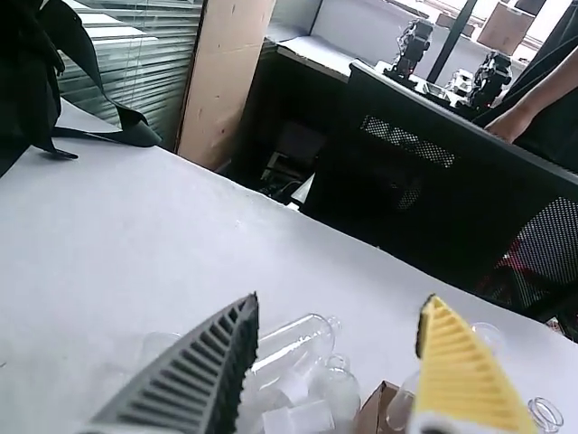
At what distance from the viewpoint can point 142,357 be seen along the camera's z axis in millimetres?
270

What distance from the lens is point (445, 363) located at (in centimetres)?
11.1

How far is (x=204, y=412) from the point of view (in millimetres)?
80

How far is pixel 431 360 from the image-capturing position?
0.112 meters

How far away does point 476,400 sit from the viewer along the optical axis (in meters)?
0.099

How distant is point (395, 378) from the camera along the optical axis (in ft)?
1.103

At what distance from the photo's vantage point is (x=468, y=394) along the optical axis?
0.101 m

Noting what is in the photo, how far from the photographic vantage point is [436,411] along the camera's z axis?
9.6 cm

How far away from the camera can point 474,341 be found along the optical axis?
0.392ft
